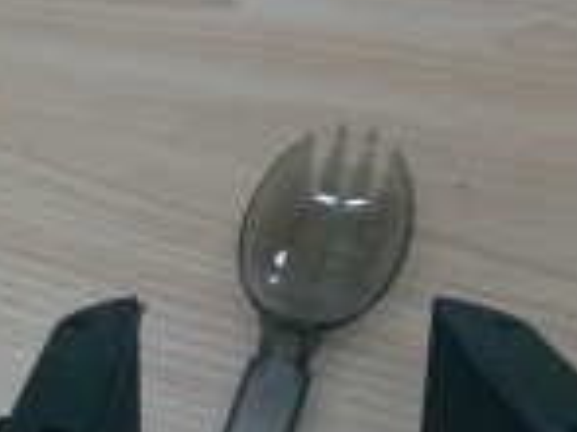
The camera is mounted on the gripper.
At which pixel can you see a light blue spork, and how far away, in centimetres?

No light blue spork in this image.

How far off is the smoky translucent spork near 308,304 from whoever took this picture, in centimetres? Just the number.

15.2

